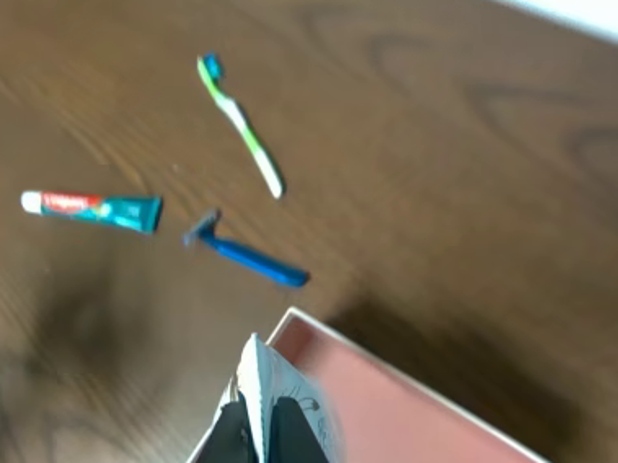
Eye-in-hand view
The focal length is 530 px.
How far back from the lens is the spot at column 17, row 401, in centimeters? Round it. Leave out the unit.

46

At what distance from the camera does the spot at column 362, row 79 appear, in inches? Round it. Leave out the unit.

21

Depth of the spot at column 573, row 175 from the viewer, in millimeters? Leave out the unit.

456

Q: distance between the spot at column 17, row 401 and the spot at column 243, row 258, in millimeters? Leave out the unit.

247

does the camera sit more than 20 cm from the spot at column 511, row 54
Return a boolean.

True

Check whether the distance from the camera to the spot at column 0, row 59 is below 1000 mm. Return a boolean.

True

